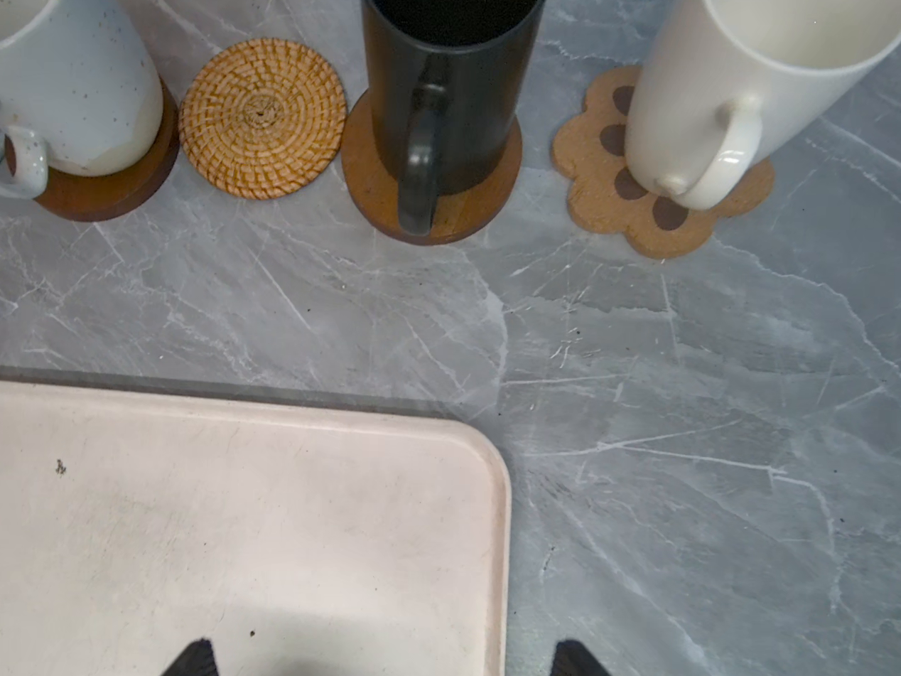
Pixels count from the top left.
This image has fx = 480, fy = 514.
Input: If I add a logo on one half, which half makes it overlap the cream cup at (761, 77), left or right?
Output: right
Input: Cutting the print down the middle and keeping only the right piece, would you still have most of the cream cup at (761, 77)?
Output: yes
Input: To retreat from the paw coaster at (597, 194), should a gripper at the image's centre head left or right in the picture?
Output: left
